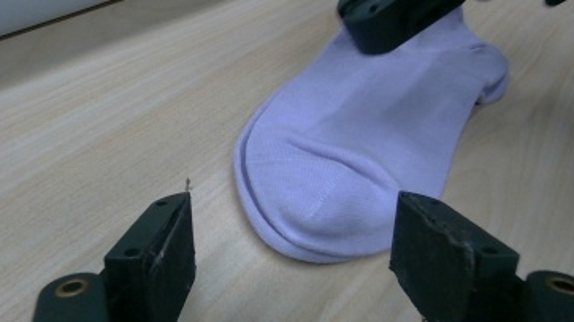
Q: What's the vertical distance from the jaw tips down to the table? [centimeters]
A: 2.1 centimeters
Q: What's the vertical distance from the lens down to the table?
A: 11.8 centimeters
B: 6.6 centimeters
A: A
